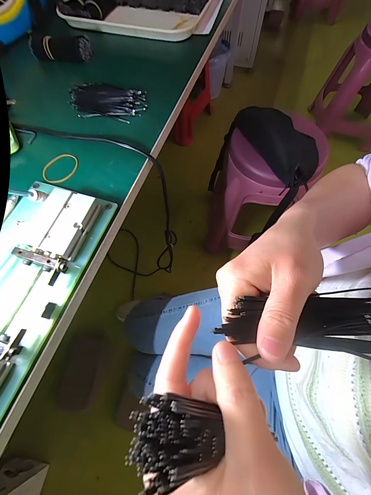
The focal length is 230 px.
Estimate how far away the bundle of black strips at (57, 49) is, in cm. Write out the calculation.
Opposite edges: (29, 46), (91, 49)
True size ≈ 11.3 cm
Size in pixels = sqrt((91 - 29)^2 + (49 - 46)^2) = 62 px
Depth = focal length * true size / size in pixels = 230 * 11.3 / 62 = 41.9 cm
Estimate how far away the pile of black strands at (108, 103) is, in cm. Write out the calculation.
Opposite edges: (70, 97), (147, 106)
True size ≈ 12.4 cm
Size in pixels = sqrt((147 - 70)^2 + (106 - 97)^2) = 78 px
Depth = focal length * true size / size in pixels = 230 * 12.4 / 78 = 36.6 cm
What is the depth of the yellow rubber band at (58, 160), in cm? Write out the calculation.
Opposite edges: (43, 180), (77, 158)
True size ≈ 5.5 cm
Size in pixels = sqrt((77 - 43)^2 + (180 - 158)^2) = 40 px
Depth = focal length * true size / size in pixels = 230 * 5.5 / 40 = 31.6 cm
